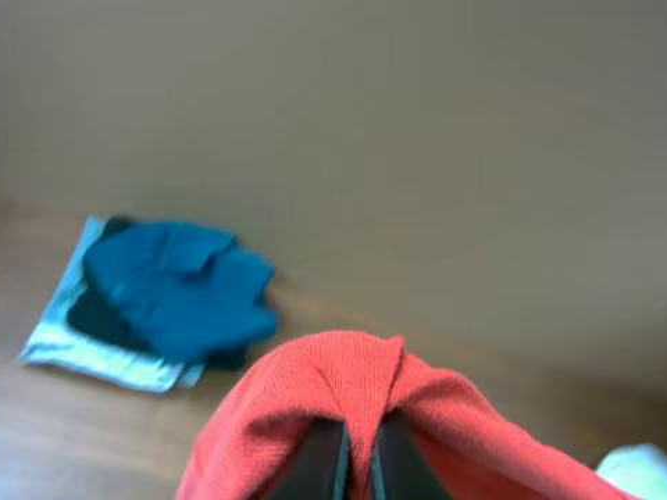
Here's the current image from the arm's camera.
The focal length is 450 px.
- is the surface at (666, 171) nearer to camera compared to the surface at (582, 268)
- Yes.
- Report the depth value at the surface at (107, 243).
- 0.641 m.
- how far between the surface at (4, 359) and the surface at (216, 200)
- 0.356 m.
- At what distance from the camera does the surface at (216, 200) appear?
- 0.758 m.
